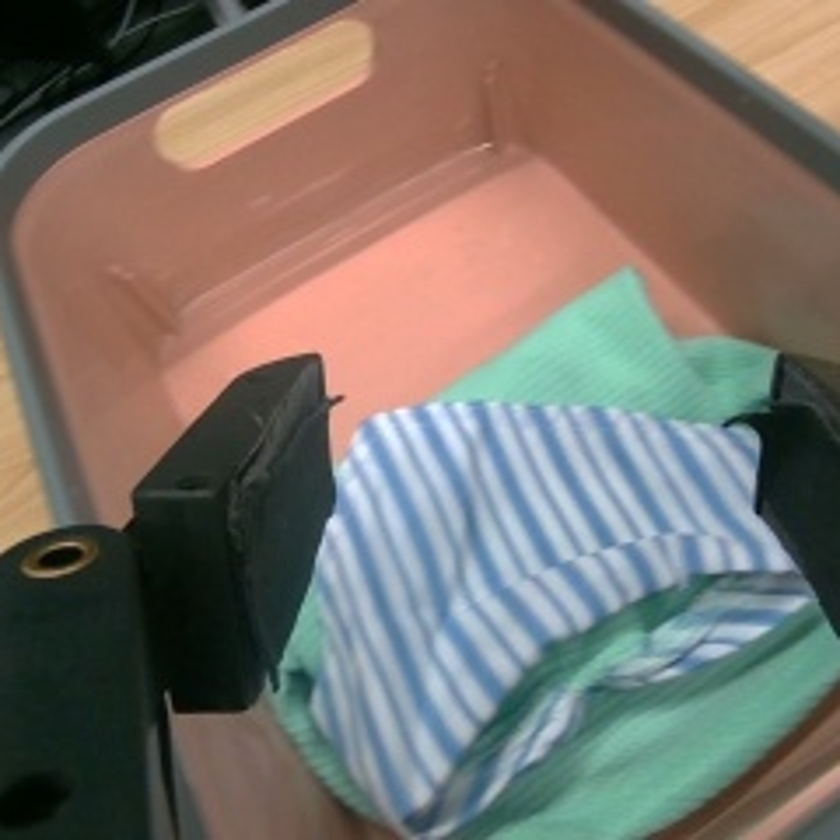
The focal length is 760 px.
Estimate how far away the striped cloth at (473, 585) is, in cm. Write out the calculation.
True span: about 13.0 cm
Edge pixels: (318, 684), (723, 427)
Apparent span = sqrt((723 - 318)^2 + (684 - 427)^2) = 480 px
Distance from the camera = focal length * true span / apparent span = 760 * 13.0 / 480 = 20.6 cm
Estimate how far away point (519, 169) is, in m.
0.31
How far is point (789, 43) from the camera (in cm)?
32.9
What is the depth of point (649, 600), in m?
0.19
